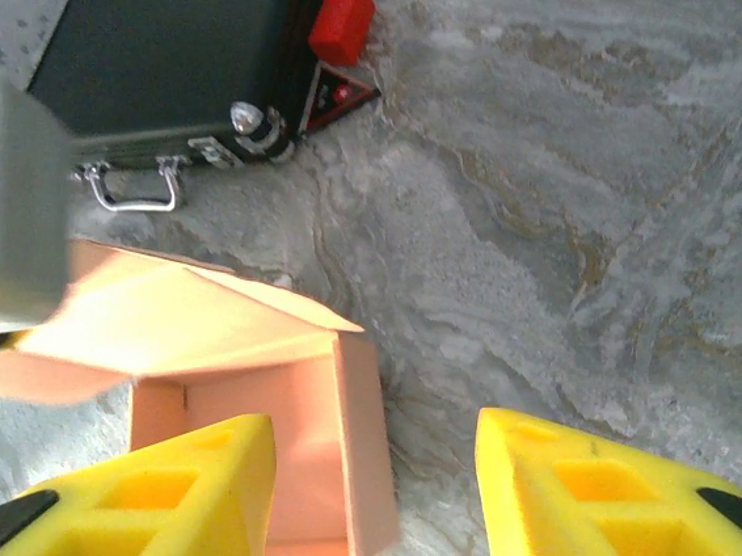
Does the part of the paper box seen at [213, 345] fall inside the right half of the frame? no
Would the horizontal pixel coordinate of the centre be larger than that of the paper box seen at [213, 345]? yes
